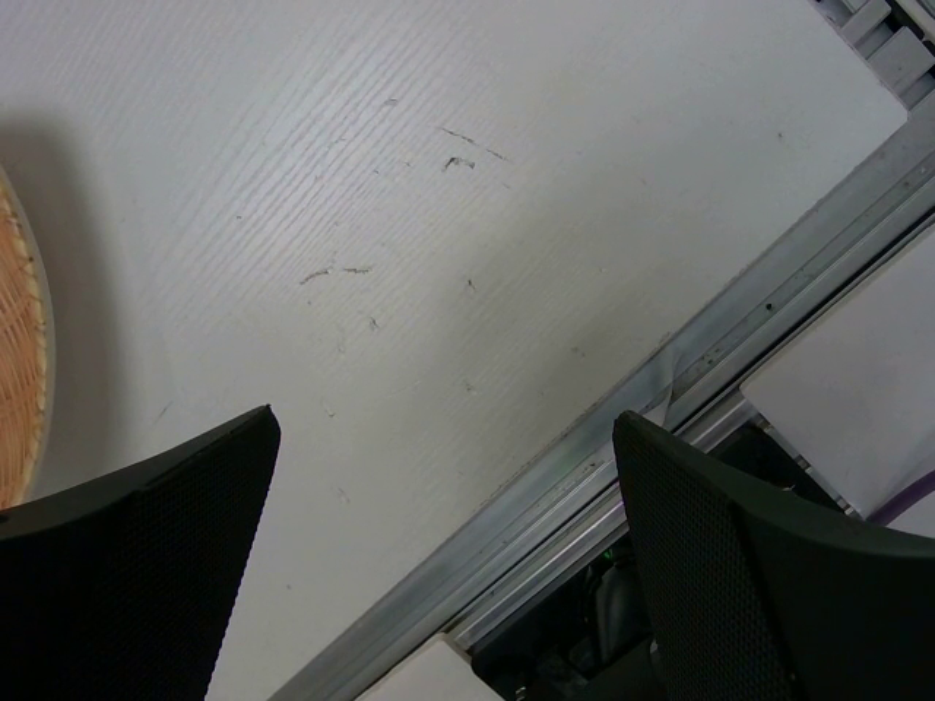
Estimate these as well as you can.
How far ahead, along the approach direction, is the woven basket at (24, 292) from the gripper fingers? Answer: approx. 115 millimetres
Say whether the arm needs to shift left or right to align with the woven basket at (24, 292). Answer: left
